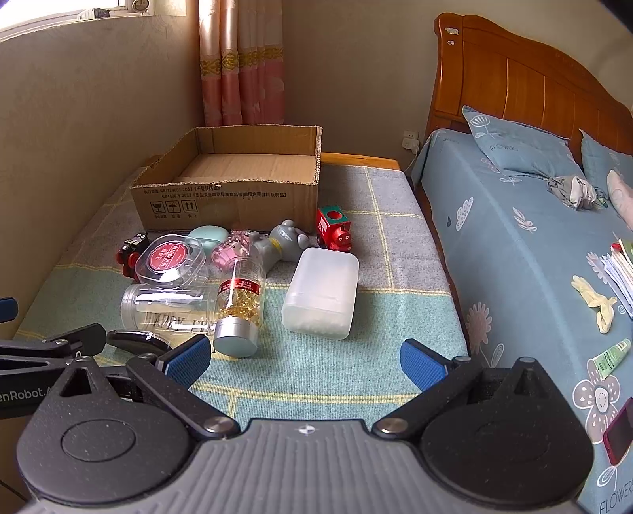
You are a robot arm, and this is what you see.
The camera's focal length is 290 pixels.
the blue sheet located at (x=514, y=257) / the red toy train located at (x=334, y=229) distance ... 21.4 in
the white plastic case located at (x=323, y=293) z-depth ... 10.6 in
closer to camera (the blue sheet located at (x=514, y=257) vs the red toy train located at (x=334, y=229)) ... the red toy train
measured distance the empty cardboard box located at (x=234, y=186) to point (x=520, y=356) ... 26.1 in
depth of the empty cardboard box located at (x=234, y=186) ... 13.3 in
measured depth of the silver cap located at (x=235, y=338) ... 9.4 in
